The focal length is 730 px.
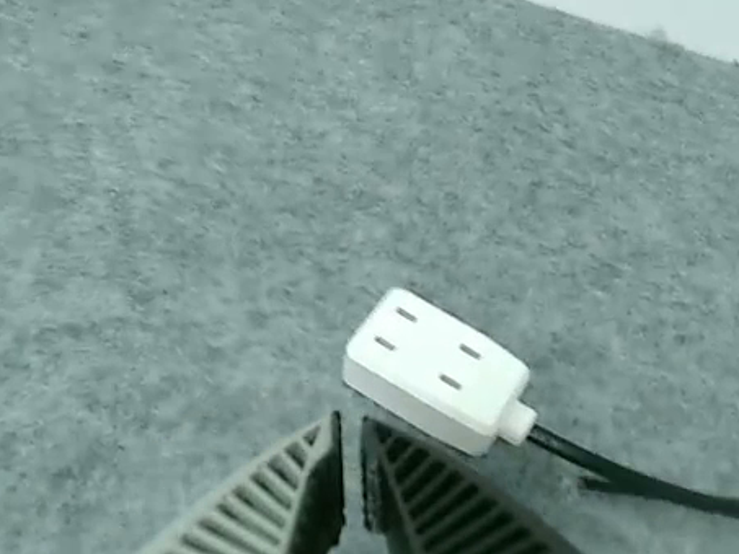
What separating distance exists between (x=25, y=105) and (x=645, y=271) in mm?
232

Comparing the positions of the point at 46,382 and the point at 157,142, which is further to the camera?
the point at 157,142

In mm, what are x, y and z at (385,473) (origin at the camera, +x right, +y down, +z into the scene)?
(2, 30, 112)

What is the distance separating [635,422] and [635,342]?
1.29 inches

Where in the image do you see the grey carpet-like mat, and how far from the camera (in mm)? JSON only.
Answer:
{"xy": [149, 160], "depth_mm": 263}

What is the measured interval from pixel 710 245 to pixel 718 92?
0.374 feet

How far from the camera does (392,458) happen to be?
0.385ft

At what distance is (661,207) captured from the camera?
30.0cm

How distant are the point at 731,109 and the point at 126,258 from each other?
0.958ft

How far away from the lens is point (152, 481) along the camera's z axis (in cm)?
19.4

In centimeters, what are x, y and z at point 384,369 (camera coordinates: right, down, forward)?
(0.4, 2.6, 20.6)

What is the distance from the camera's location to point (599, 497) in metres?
0.213

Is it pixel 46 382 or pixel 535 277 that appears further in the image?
pixel 535 277

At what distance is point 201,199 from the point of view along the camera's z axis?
0.257 metres

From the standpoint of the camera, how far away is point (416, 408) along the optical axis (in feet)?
0.682

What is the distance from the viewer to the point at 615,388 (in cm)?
23.9

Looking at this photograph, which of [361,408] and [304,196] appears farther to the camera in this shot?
[304,196]

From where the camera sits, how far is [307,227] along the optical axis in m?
0.258
